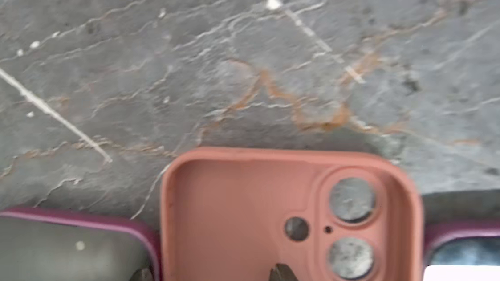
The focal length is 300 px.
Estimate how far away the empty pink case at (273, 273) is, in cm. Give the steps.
True span ≈ 7.9 cm
Edges: (161, 273), (420, 273)
Span in the image = 420 − 161 = 259 px
Distance from the camera = focal length × true span / span in the image = 300 × 7.9 / 259 = 9.2 cm
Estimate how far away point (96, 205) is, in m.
0.113
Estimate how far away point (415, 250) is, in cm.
8.5
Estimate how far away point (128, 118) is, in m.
0.109
